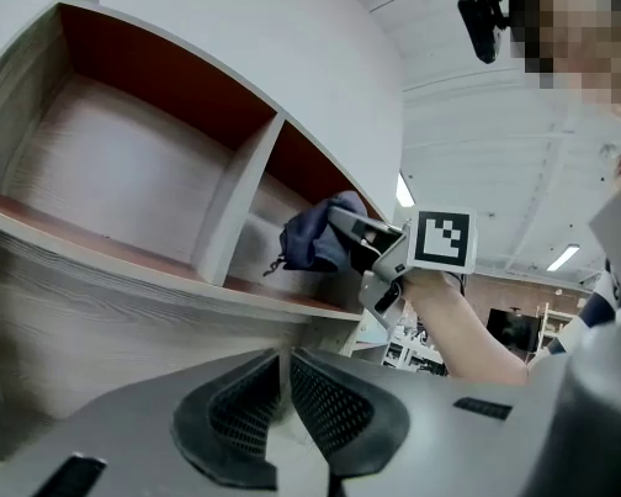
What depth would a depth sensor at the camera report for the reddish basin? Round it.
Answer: There isn't a reddish basin in this view.
Judging by depth only, is the cloth nearer to the viewer than the spot at pixel 226,223?
Answer: Nope
